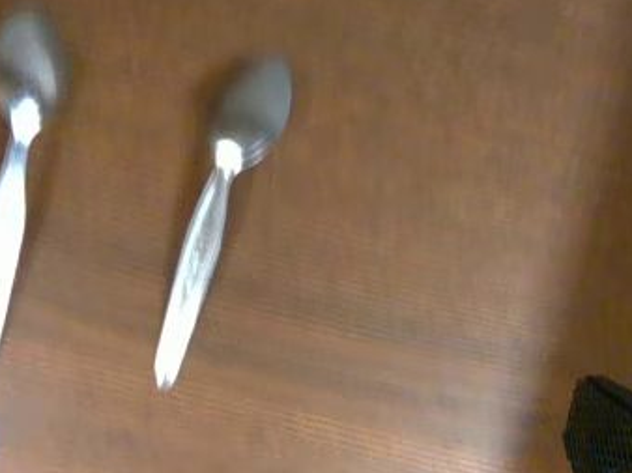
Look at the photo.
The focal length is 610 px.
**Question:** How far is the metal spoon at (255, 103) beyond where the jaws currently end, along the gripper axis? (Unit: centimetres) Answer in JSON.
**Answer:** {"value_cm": 14.9}

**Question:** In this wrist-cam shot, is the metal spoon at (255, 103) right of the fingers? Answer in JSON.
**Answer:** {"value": false}

